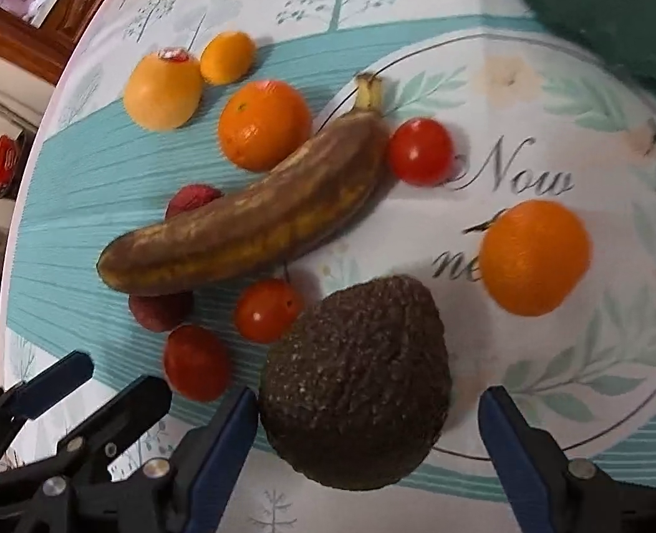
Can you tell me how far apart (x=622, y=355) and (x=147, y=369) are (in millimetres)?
241

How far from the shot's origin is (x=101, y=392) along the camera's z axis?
0.22 meters

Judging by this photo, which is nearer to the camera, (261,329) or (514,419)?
(514,419)

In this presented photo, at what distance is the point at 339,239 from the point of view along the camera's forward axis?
0.17 m

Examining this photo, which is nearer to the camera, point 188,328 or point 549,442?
point 549,442

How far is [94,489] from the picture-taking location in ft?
0.22

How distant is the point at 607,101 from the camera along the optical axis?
0.413 feet

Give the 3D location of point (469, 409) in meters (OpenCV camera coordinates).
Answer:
(0.053, 0.054, 0.131)

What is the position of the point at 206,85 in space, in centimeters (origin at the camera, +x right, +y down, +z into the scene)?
(-8.4, -12.3, 22.9)

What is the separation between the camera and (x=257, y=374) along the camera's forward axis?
0.17 m

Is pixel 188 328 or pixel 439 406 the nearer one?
pixel 439 406

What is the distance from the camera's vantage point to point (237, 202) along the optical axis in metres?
0.14

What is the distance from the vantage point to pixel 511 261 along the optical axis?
0.11 m

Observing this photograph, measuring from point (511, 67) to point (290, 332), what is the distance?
0.15m

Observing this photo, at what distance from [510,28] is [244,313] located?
0.19 meters

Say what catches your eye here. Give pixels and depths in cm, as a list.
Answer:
- dark avocado (358, 382): 10.0 cm
- small orange (534, 255): 10.1 cm

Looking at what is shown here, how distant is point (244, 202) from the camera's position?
14.3 cm

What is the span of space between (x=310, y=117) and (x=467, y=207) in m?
0.08
